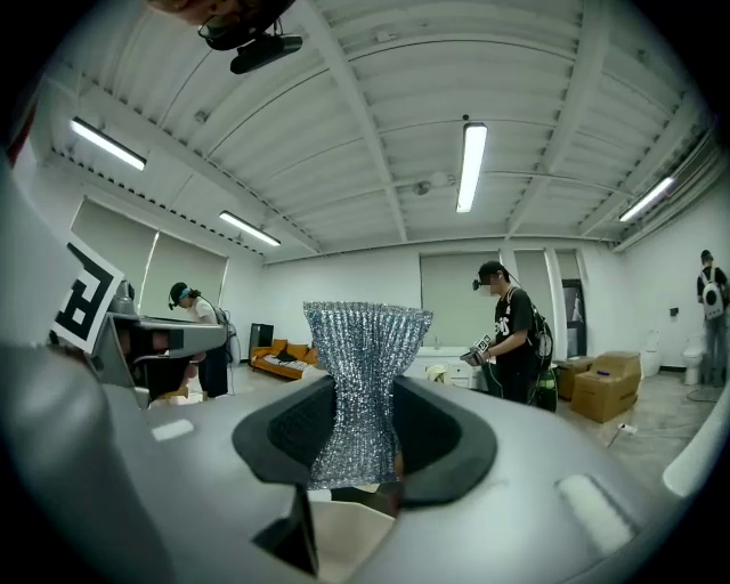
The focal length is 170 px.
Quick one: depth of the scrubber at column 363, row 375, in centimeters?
9.5 cm.

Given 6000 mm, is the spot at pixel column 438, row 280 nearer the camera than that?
Yes.

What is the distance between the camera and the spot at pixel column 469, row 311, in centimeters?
262.3 cm.

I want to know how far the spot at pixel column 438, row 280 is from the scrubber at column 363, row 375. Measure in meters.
3.117 m.

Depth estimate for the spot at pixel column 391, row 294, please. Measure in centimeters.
305.2 cm.

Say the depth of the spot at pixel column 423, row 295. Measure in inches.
115.4 in.

